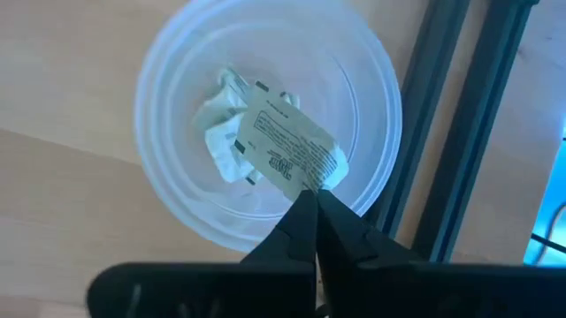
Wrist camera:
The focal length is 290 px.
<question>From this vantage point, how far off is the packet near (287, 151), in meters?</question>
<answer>About 0.116 m</answer>
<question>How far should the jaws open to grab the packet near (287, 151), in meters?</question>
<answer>About 0.031 m</answer>
